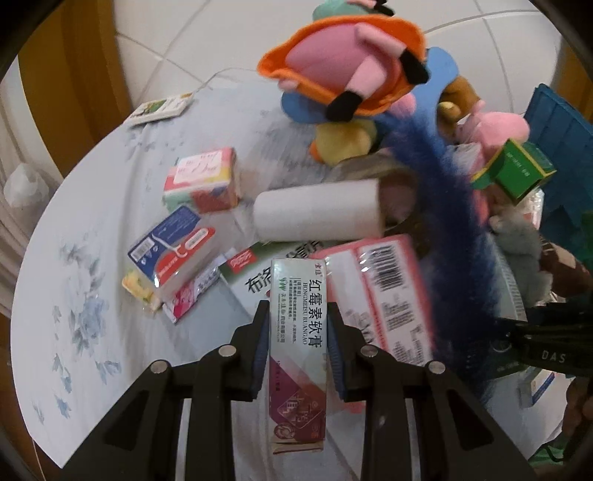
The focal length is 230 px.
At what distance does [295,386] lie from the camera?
0.292 ft

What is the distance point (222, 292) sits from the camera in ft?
0.649

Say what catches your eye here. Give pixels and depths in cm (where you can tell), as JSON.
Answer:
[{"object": "orange dress", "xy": [348, 63], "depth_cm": 10.9}, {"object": "bench", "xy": [85, 229]}, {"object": "ointment box", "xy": [298, 333], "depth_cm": 10.3}, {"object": "long blue feather", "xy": [445, 207]}, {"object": "white paper roll", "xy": [319, 215], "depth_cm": 16.8}]

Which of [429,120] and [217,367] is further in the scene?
[429,120]

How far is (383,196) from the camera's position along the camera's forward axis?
0.157 meters

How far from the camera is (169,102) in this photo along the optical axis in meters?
0.378

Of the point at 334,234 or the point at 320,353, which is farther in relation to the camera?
the point at 334,234

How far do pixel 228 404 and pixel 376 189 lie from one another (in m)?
0.154

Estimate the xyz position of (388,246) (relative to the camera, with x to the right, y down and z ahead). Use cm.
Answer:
(6.6, -0.1, 15.2)

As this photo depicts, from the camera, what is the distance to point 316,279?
119 mm

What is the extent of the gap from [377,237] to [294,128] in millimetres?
283

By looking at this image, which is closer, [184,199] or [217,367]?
[217,367]

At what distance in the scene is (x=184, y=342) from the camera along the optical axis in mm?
171

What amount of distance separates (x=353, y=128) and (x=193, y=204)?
0.192m

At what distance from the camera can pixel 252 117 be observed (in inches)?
14.51

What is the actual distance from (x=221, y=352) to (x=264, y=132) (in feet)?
1.164

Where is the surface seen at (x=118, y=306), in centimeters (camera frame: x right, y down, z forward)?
(-18.8, 6.1, 18.0)

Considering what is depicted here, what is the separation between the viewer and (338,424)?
14.2 cm
